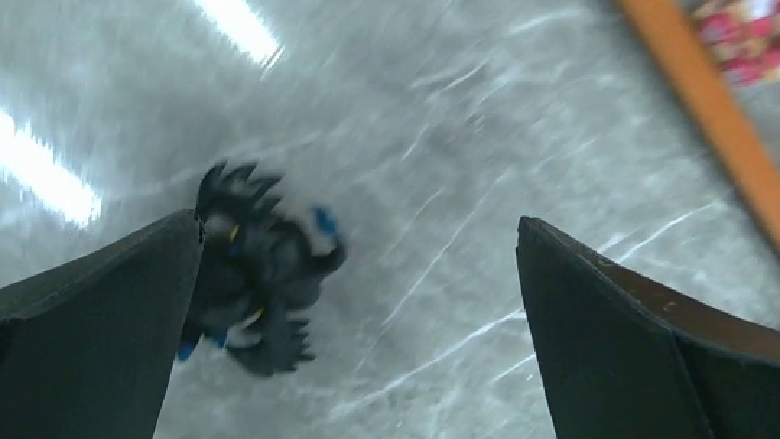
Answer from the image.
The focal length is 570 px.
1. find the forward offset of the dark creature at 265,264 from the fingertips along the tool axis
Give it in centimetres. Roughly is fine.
About 2 centimetres
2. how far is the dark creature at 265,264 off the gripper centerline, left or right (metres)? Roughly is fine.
0.04 metres to the left
